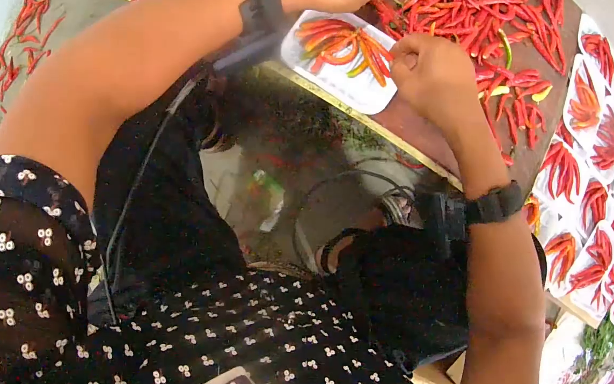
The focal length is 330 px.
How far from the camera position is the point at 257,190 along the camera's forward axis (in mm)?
653

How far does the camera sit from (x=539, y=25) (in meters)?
0.335

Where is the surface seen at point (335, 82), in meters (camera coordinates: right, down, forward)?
(0.034, -0.123, 0.358)

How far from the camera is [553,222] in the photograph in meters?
0.404

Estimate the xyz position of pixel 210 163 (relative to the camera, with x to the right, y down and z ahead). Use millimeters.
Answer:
(-194, -57, 645)

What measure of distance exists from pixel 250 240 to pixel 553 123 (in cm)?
58.8

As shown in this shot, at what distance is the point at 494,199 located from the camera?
0.250 m

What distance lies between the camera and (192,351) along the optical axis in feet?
0.565

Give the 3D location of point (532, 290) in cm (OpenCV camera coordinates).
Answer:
(19.9, 8.6, 23.0)

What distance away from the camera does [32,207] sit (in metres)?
0.113

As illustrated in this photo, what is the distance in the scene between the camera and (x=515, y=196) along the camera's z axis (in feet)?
0.814

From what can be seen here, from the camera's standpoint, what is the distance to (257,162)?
25.58 inches

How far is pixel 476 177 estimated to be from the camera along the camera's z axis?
9.87 inches

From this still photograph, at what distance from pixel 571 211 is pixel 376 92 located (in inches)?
14.79
